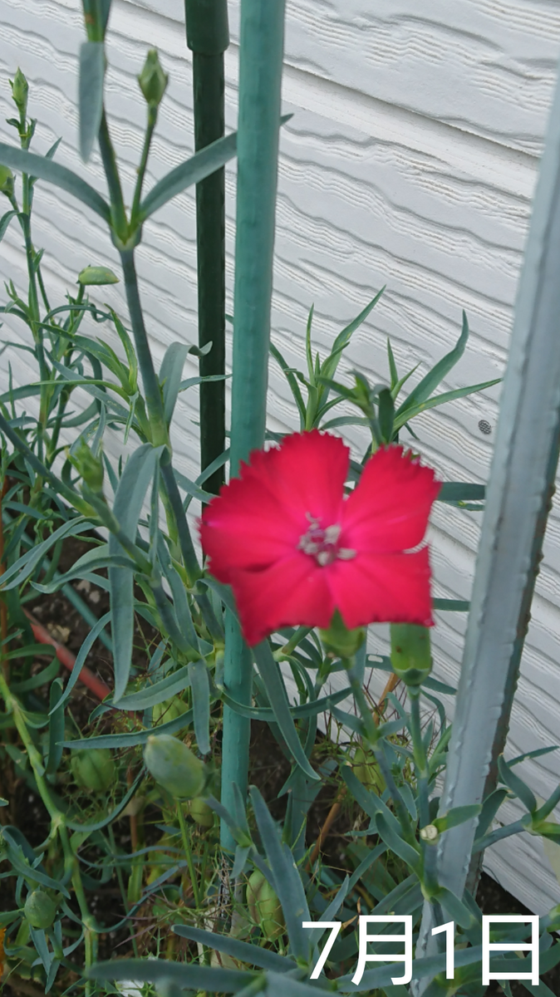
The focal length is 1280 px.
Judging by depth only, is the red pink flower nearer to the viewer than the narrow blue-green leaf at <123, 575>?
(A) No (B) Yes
B
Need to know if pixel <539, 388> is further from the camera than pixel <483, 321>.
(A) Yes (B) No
B
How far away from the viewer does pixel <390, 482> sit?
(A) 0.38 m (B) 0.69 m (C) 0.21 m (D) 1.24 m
C
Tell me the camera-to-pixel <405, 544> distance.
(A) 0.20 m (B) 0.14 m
A
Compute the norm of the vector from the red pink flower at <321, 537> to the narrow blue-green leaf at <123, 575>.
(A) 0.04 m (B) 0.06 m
B
